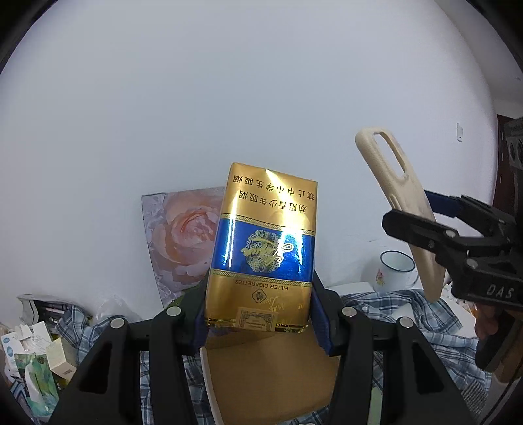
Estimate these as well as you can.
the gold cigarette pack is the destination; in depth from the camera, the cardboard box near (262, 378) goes closer
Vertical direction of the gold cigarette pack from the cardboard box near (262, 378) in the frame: up
